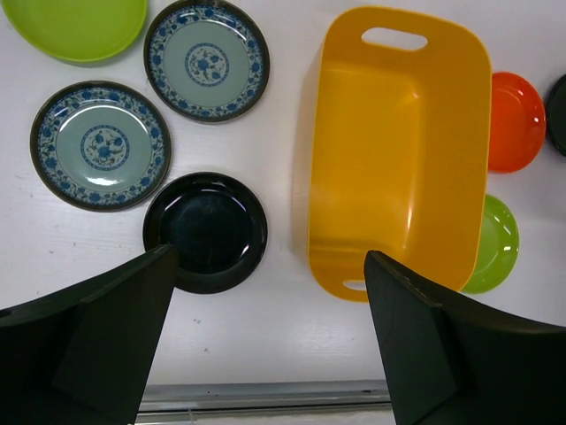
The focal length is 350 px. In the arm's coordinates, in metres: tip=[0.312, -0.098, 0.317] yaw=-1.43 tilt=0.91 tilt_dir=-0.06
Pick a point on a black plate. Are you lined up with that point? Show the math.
Black plate: pixel (207, 214)
Where the gripper would land if it went straight down: (222, 228)
Offset right in the image ≈ -0.018 m
Offset up in the image ≈ 0.018 m
Image right, in the arm's axes = (cos(yaw), sin(yaw)) = (cos(-1.43), sin(-1.43)) = (0.140, -0.990)
Image up, in the arm's axes = (-sin(yaw), cos(yaw)) = (0.990, 0.140)
Move = offset right · image right + offset up · image up = -0.018 · (0.140, -0.990) + 0.018 · (0.990, 0.140) = (0.015, 0.020) m
Target = tip + move = (0.312, -0.098) + (0.015, 0.020) = (0.327, -0.078) m
Length of the move = √(0.015² + 0.020²) = 0.025 m
Lined up (within 0.02 m)? 0.025 ≥ 0.02, so no
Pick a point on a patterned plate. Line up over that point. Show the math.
Patterned plate: pixel (101, 142)
Where the gripper would land if it went straight down: (222, 228)
Offset right in the image ≈ -0.141 m
Offset up in the image ≈ 0.102 m
Image right, in the arm's axes = (cos(yaw), sin(yaw)) = (cos(-1.43), sin(-1.43)) = (0.140, -0.990)
Image up, in the arm's axes = (-sin(yaw), cos(yaw)) = (0.990, 0.140)
Move = offset right · image right + offset up · image up = -0.141 · (0.140, -0.990) + 0.102 · (0.990, 0.140) = (0.081, 0.154) m
Target = tip + move = (0.312, -0.098) + (0.081, 0.154) = (0.393, 0.056) m
Length of the move = √(0.081² + 0.154²) = 0.174 m
Lined up to begin with (within 0.02 m)? 0.174 ≥ 0.02, so no
